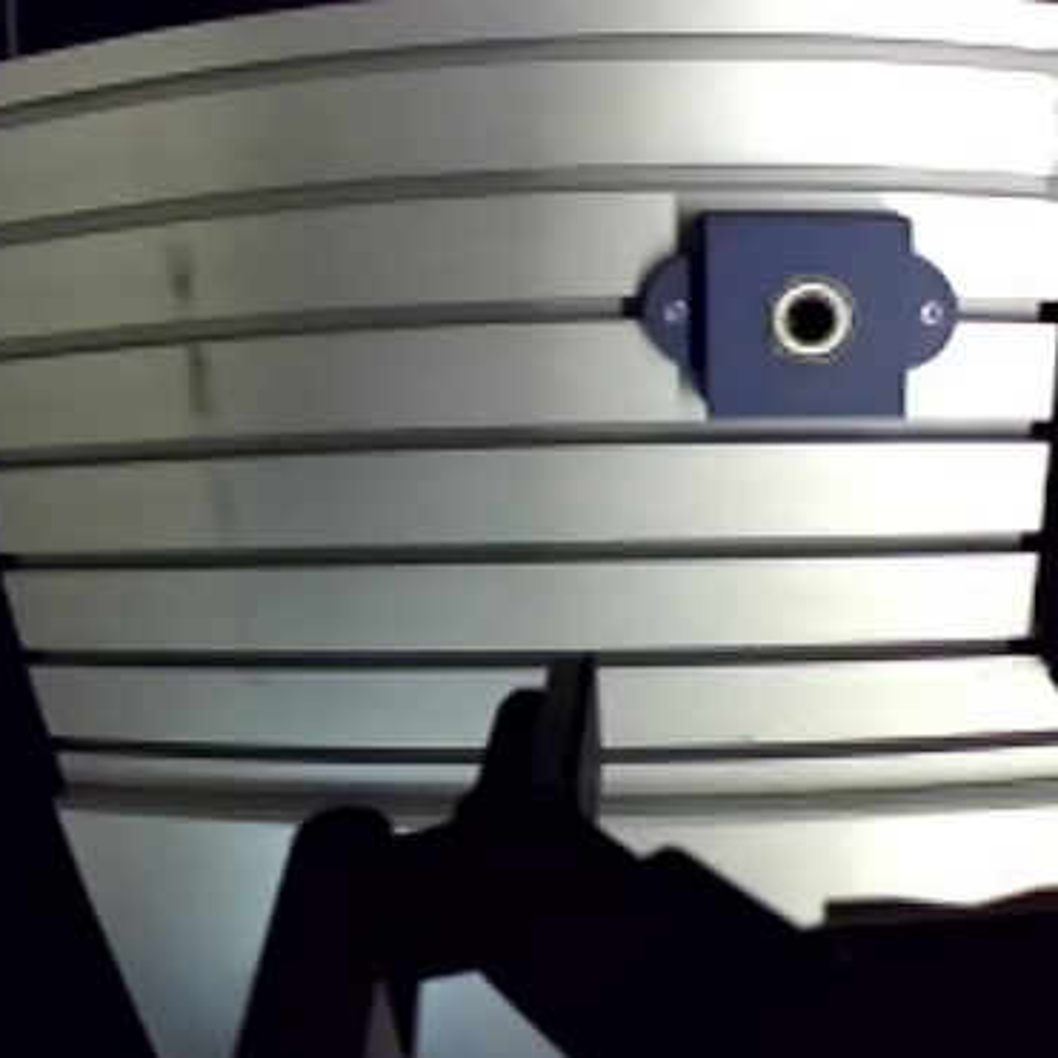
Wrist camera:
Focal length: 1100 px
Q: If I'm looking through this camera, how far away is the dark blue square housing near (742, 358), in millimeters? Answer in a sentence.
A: The dark blue square housing near (742, 358) has a depth from the camera of 393 millimeters.
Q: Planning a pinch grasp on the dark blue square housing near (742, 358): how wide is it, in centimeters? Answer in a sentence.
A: The true width of the dark blue square housing near (742, 358) is 7.6 centimeters.
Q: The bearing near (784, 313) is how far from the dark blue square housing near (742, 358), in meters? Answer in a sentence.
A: The segment joining the dark blue square housing near (742, 358) and the bearing near (784, 313) has a length of 0.023 meters.
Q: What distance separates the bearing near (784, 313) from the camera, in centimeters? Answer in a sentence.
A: From the viewpoint of this photo, the bearing near (784, 313) is 38.7 centimeters away.
